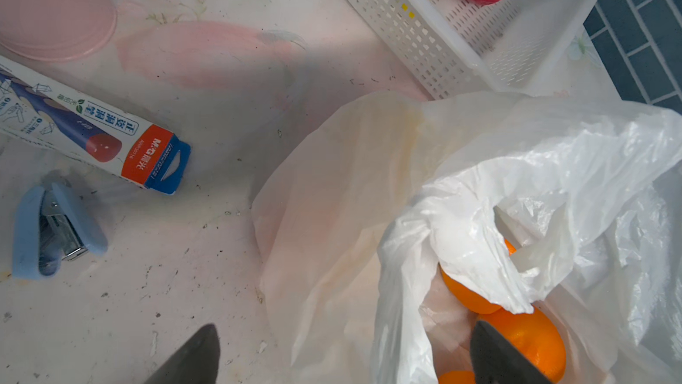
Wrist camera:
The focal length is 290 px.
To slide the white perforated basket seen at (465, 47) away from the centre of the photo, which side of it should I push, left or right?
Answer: left
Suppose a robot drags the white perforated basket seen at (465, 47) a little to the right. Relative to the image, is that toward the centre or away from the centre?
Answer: away from the centre
